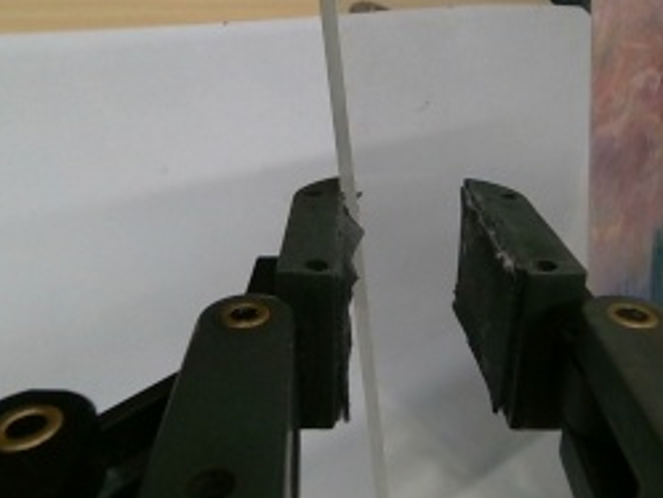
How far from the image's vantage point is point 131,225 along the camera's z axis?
0.920ft

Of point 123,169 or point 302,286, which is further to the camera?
point 123,169

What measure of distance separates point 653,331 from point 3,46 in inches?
13.62

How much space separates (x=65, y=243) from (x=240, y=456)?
0.240 metres

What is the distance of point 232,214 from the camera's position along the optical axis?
0.302m

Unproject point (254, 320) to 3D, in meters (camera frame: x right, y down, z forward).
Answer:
(-0.009, 0.009, 0.073)

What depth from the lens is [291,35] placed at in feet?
1.301

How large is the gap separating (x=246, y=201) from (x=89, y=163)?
0.078 meters

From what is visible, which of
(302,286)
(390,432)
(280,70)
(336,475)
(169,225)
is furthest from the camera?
(280,70)

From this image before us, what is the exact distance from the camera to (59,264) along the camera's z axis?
25.9 centimetres

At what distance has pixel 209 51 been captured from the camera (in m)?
0.362

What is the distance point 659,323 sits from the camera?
70 millimetres

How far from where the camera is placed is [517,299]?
79mm

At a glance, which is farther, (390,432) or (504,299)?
(390,432)

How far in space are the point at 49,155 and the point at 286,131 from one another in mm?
127

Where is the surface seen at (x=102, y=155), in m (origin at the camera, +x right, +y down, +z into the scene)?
(-0.115, -0.047, 0.296)

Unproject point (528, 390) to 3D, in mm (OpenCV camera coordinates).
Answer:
(29, 21, 83)

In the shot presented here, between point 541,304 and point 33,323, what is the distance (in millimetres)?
222

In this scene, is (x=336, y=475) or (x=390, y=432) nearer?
(x=390, y=432)

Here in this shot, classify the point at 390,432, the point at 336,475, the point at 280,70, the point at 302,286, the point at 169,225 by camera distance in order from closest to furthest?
the point at 302,286 → the point at 390,432 → the point at 336,475 → the point at 169,225 → the point at 280,70

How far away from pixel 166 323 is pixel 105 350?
0.027m

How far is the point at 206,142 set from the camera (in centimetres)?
32.3

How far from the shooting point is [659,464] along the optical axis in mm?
52
